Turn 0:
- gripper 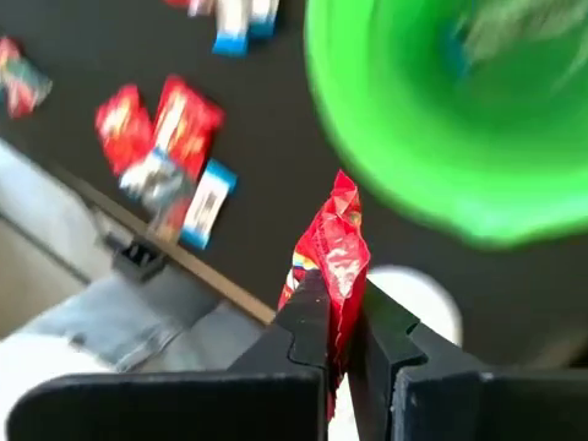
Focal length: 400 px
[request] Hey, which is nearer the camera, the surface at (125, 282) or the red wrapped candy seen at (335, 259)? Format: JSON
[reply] {"answer": "red wrapped candy seen at (335, 259)"}
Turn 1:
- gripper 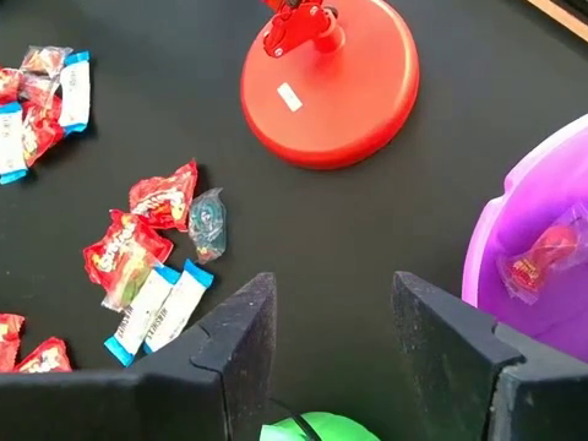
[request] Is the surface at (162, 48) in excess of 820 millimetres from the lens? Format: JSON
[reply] {"answer": false}
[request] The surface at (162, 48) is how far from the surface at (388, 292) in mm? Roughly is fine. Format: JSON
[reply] {"answer_mm": 330}
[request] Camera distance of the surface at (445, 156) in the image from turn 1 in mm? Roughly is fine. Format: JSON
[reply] {"answer_mm": 303}
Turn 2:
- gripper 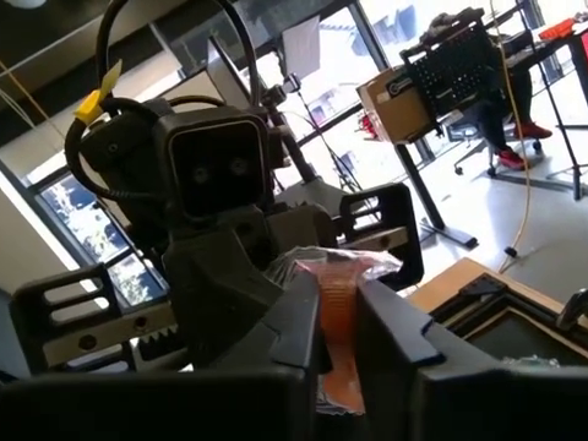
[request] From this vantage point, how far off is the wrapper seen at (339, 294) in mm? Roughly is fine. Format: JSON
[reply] {"answer_mm": 93}
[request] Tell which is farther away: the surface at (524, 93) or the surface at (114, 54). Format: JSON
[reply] {"answer": "surface at (114, 54)"}
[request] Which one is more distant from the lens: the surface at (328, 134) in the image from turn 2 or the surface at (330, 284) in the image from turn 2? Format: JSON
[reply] {"answer": "surface at (328, 134) in the image from turn 2"}
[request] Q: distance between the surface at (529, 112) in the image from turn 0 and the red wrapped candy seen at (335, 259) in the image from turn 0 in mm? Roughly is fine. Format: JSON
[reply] {"answer_mm": 233}
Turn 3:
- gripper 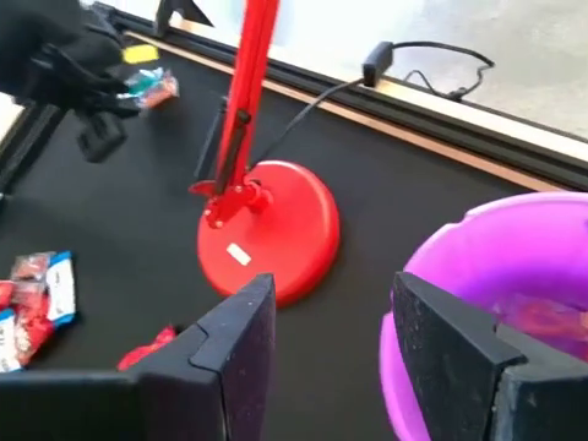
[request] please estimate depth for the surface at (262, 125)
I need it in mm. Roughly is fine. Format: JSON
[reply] {"answer_mm": 462}
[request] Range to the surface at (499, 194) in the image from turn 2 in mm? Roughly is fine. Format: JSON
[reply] {"answer_mm": 2813}
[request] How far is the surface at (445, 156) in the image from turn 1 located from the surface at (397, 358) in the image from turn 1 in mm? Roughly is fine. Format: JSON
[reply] {"answer_mm": 158}
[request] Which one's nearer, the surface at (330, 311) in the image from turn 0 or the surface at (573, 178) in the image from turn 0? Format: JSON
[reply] {"answer": "surface at (330, 311) in the image from turn 0"}
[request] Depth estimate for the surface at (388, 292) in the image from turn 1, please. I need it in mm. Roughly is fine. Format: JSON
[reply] {"answer_mm": 304}
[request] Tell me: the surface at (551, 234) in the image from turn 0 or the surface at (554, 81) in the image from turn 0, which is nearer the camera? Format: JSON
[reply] {"answer": "surface at (554, 81) in the image from turn 0"}
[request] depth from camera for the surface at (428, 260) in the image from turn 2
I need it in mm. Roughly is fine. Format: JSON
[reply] {"answer_mm": 2557}
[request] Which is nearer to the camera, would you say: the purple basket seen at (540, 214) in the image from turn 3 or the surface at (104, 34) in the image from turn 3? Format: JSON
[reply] {"answer": "purple basket seen at (540, 214) in the image from turn 3"}
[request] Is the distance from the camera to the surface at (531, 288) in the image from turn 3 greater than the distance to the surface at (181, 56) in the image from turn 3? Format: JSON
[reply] {"answer": false}
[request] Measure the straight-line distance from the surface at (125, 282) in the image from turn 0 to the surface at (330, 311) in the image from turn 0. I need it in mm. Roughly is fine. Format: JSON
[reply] {"answer_mm": 452}
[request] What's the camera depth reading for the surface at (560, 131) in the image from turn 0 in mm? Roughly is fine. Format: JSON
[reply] {"answer_mm": 233}
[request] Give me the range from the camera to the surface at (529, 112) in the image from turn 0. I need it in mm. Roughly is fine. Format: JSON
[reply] {"answer_mm": 257}
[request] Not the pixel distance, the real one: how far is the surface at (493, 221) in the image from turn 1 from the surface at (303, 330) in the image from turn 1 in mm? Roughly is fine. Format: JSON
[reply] {"answer_mm": 199}
